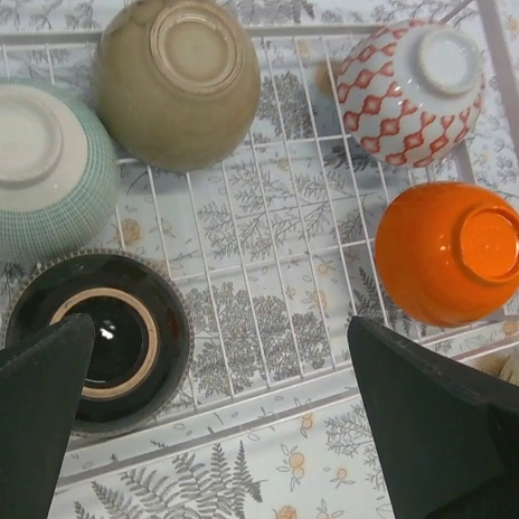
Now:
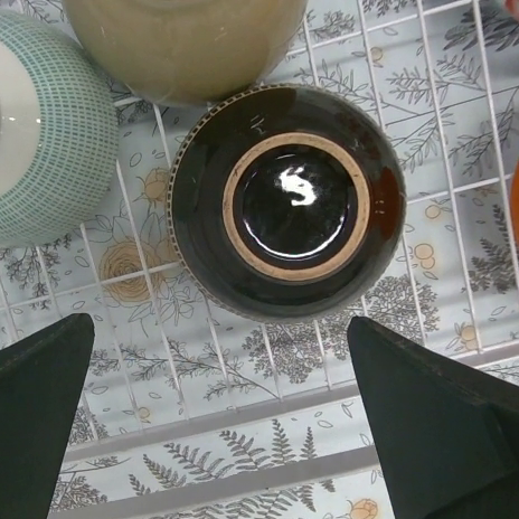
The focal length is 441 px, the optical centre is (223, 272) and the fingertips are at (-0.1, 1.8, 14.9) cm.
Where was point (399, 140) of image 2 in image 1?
[300, 218]
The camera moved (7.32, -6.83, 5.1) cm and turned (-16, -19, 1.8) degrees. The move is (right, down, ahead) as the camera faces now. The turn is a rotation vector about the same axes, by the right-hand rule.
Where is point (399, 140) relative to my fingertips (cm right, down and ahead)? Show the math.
Match in image 1: (300, 218)
Lens distortion: small
Without the rotation = (300, 218) rotated by (16, 19, -1.8) degrees = (478, 61)
Shift in x = 478 − 399 = 79 px
Pixels from centre = 478 − 223 = 255 px
Depth = (focal length × move right − pixels from centre × move ahead) ÷ shift = (441 × 7.32 − 255 × 5.1) ÷ 79 = (3228.12 − 1300.5) ÷ 79 = 1927.62 ÷ 79 = 24.4 cm
Right of the camera = (x − centre x) × depth ÷ focal length = (399 − 223) × 24.4 ÷ 441 = 9.7 cm
Down from the camera = (y − centre y) × depth ÷ focal length = (140 − 272) × 24.4 ÷ 441 = -7.3 cm
From the fingertips = (right, down, depth) − fingertips = (9.7, -7.3, 24.4) − (-0.1, 1.8, 14.9) = (9.8, -9.1, 9.5) cm
If I closed now, would that point be between the fingertips? no
